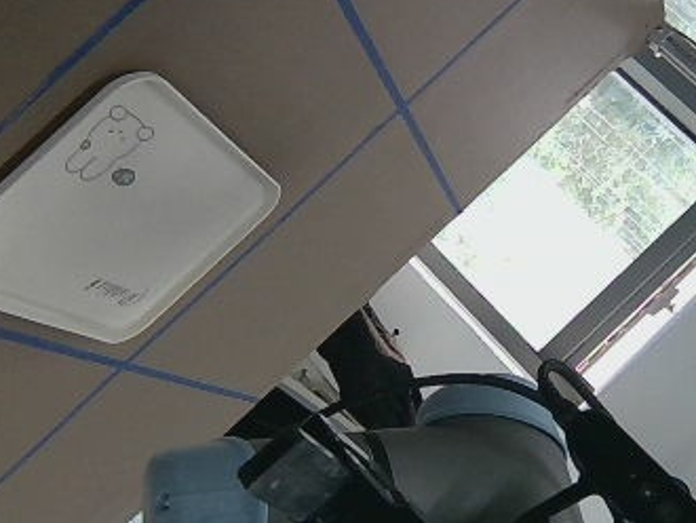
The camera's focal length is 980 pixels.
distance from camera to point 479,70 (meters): 1.089
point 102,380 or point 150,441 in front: point 102,380
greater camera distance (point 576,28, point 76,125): point 576,28
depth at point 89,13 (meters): 0.650
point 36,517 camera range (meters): 1.191
